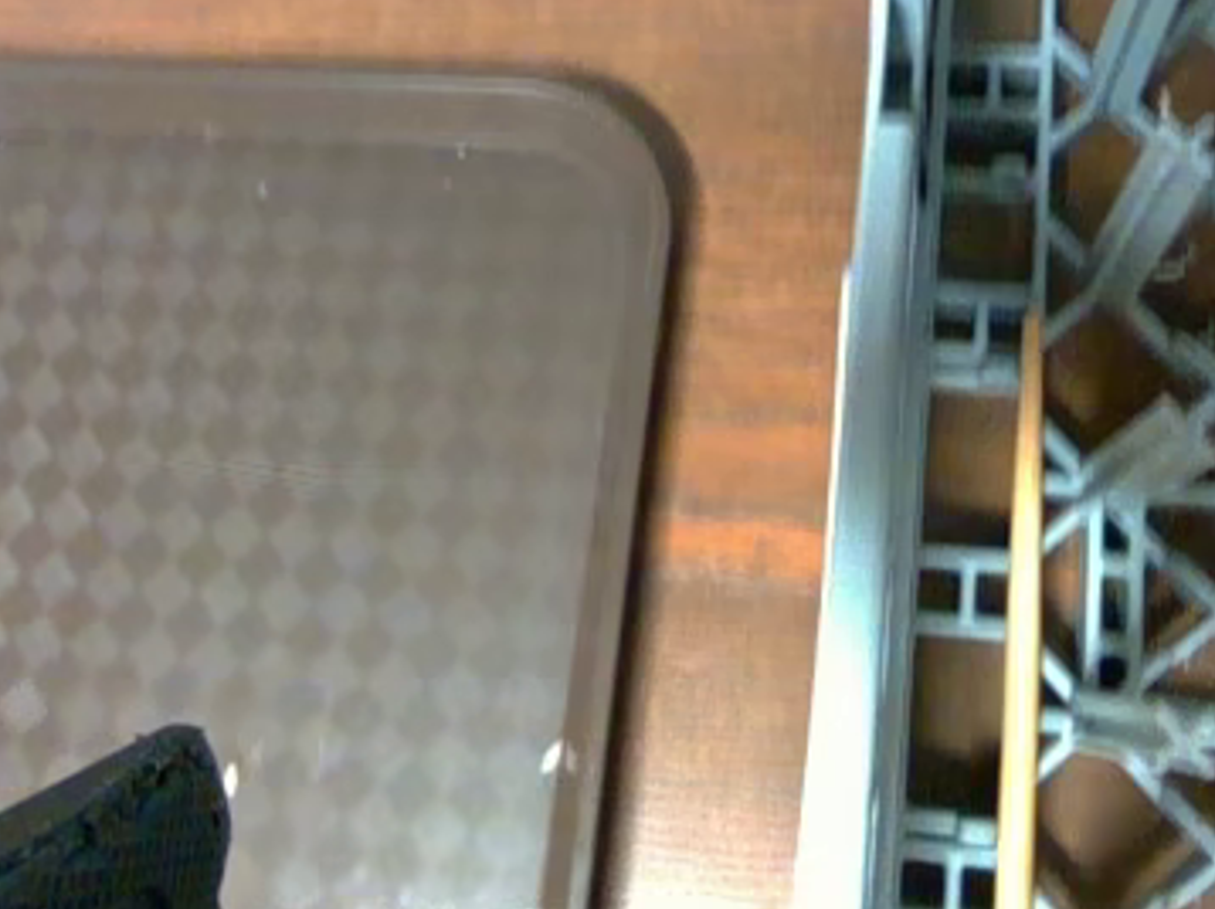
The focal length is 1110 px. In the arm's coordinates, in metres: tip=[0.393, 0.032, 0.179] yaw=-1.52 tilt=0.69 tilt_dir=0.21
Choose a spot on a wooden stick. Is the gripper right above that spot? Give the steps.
Wooden stick: pixel (1019, 635)
Going straight down, the gripper lands at: (811, 765)
Gap right in the picture ≈ 0.042 m
Gap up in the picture ≈ 0.026 m
Picture right, in the arm's axes = (cos(yaw), sin(yaw)) = (cos(-1.52), sin(-1.52)) = (0.051, -0.999)
Picture up, in the arm's axes = (-sin(yaw), cos(yaw)) = (0.999, 0.051)
Move = gap right · picture right + gap up · picture up = 0.042 · (0.051, -0.999) + 0.026 · (0.999, 0.051) = (0.028, -0.041) m
Goal = tip + move = (0.393, 0.032) + (0.028, -0.041) = (0.421, -0.009) m
Length of the move = √(0.028² + (-0.041)²) = 0.050 m
Lined up (within 0.02 m)? 0.050 ≥ 0.02, so no
